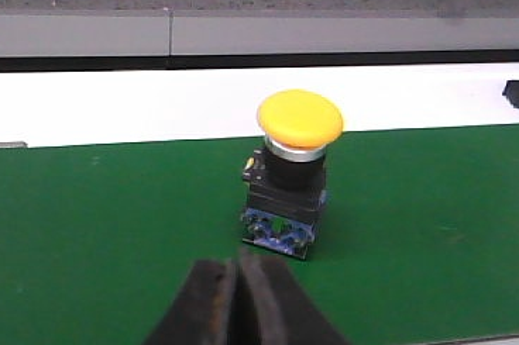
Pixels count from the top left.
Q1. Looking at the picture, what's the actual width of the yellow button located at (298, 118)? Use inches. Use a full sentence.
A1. In reality, the yellow button located at (298, 118) is 1.5 in wide.

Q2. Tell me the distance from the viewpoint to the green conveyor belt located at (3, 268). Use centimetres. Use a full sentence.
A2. The camera sees the green conveyor belt located at (3, 268) at a depth of 32.1 cm.

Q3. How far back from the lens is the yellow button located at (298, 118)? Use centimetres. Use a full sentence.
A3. The estimated depth of the yellow button located at (298, 118) from the camera is 31.1 cm.

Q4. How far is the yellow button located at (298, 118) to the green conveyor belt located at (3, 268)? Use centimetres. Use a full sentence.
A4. Taking depth into account, the yellow button located at (298, 118) and the green conveyor belt located at (3, 268) are 15.1 cm apart.

